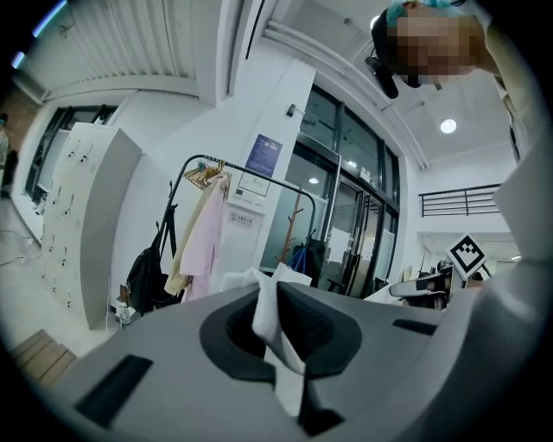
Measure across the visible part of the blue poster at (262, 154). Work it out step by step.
True size ~ 29.5 cm
Endpoints: (251, 150), (277, 161)
Size in the image = sqrt((277 - 251)**2 + (161 - 150)**2) = 28 px
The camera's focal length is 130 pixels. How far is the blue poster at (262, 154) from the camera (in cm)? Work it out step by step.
Distance = focal length * true size / size in the image = 130 * 29.5 / 28 = 137.0 cm
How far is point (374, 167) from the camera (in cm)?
277.8
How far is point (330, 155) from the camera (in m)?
1.959
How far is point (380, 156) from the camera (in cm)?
286.1
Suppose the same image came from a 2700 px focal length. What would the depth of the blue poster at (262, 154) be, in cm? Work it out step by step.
Distance = focal length * true size / size in the image = 2700 * 29.5 / 28 = 2844.6 cm
